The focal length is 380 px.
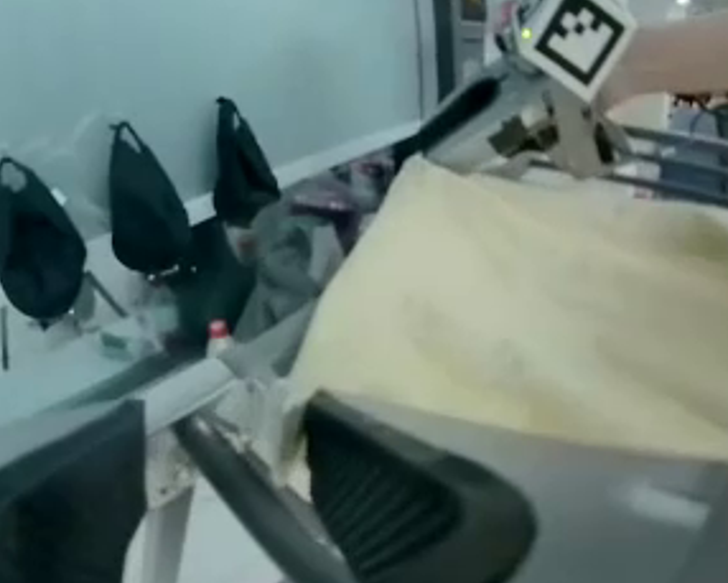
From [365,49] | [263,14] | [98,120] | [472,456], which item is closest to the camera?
[472,456]

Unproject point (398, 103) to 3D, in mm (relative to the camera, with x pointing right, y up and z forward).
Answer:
(127, 548, 1103)

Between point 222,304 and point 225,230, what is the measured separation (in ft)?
0.574

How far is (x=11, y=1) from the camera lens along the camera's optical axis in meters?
0.272

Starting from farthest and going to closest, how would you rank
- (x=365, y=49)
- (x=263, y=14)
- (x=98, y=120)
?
1. (x=365, y=49)
2. (x=263, y=14)
3. (x=98, y=120)

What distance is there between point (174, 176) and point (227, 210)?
125 millimetres

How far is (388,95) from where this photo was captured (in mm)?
1049

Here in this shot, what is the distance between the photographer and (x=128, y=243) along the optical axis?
20.75 inches

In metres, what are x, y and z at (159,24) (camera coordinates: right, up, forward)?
(-0.305, 0.434, 0.465)

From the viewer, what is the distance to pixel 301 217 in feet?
3.824

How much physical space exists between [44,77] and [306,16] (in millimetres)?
578

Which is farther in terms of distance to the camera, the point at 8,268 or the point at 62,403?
the point at 62,403

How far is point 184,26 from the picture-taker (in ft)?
1.651

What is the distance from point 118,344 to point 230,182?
51.2 cm

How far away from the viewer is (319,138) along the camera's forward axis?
0.878m

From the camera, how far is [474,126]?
316mm

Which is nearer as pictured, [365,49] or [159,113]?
[159,113]

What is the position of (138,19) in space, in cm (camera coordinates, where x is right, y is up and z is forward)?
(-32.5, 42.7, 43.3)

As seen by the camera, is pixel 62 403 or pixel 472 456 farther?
pixel 62 403

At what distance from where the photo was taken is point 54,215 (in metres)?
0.413

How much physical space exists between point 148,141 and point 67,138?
0.142 m

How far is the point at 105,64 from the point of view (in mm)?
423

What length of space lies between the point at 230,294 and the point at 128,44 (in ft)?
1.890
